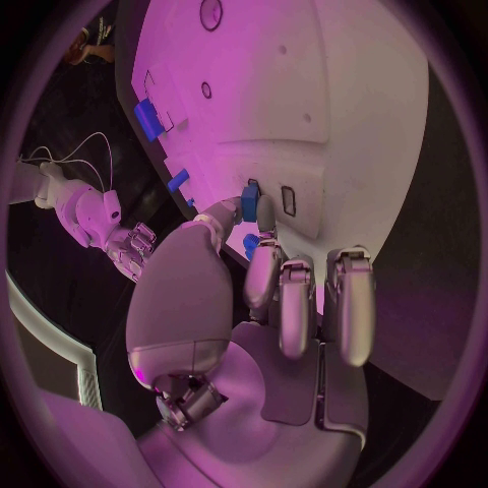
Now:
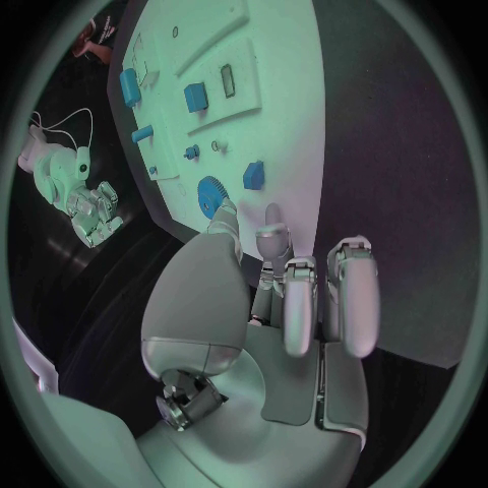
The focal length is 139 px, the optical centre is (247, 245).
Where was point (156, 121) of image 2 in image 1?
[191, 167]
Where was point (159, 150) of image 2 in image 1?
[198, 193]
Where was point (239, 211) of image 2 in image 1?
hidden
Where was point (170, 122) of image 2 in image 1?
[210, 177]
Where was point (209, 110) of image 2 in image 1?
hidden
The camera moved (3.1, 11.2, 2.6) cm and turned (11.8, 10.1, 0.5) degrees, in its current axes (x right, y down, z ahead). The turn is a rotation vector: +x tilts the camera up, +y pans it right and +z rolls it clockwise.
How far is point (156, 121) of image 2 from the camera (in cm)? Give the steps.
Same point in image 1: (191, 167)
Lens distortion: too large to triangulate
Depth ~ 16.5 cm
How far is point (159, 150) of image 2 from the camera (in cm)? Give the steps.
Same point in image 1: (198, 193)
Lens distortion: too large to triangulate
Depth ~ 20.0 cm
